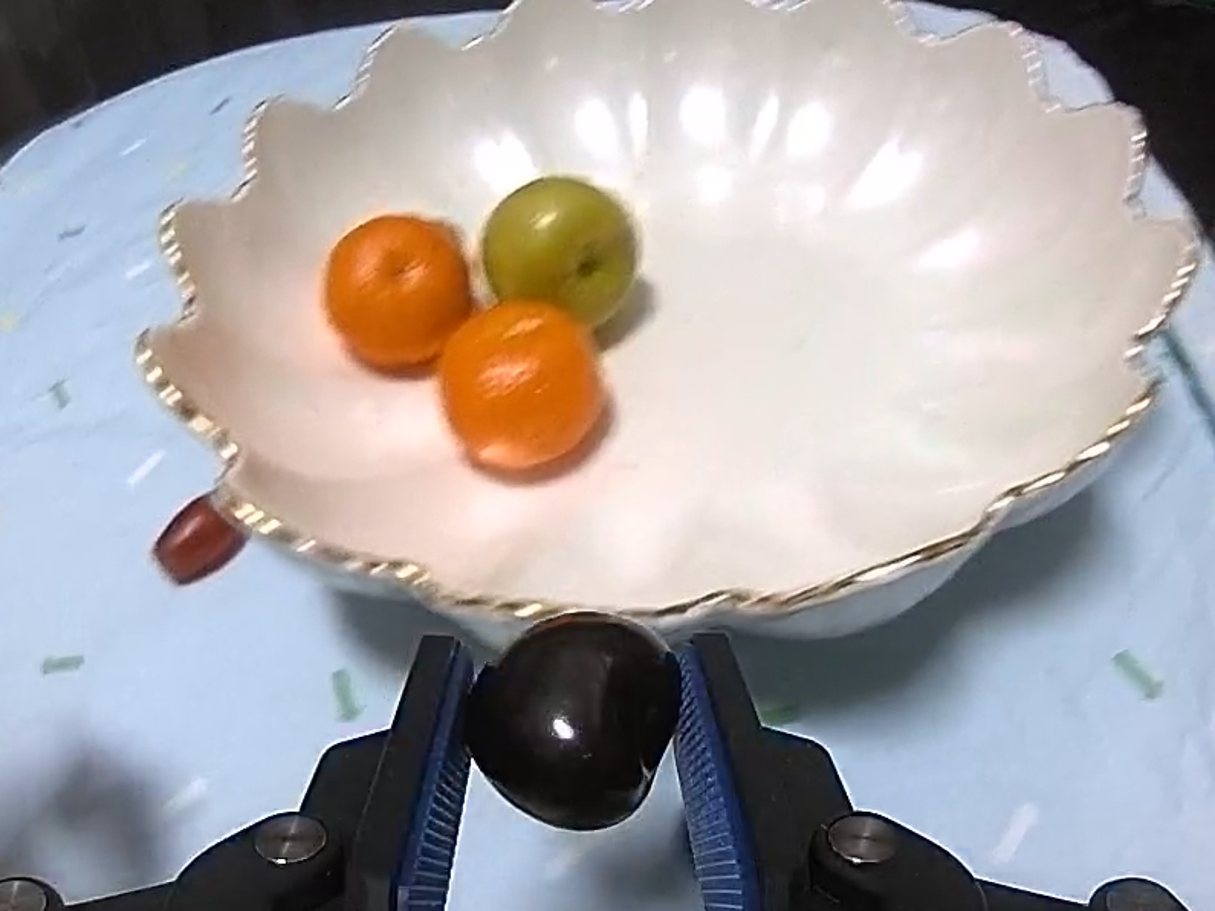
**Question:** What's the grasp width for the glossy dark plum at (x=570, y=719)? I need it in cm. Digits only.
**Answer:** 2.4

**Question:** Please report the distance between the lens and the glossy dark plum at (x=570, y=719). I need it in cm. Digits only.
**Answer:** 10.3

